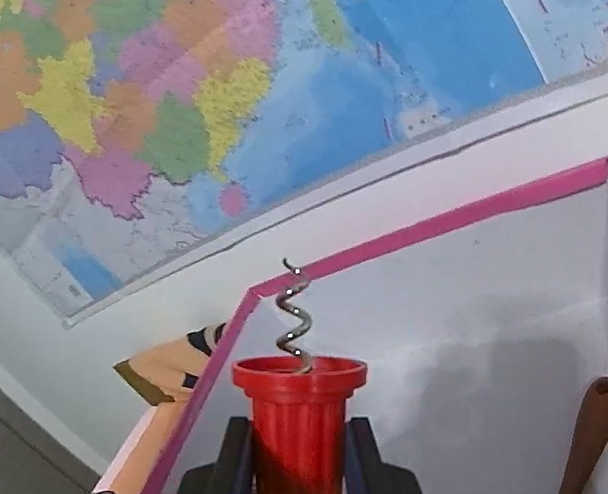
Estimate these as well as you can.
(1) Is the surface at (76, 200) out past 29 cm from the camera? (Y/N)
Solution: Y
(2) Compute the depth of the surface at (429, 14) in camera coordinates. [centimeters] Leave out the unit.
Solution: 24.6
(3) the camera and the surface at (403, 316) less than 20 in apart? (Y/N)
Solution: Y
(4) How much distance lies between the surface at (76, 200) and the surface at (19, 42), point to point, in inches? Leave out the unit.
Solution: 8.1
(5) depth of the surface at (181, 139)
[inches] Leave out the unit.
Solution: 14.9
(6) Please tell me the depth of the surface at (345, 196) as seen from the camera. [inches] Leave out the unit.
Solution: 13.9
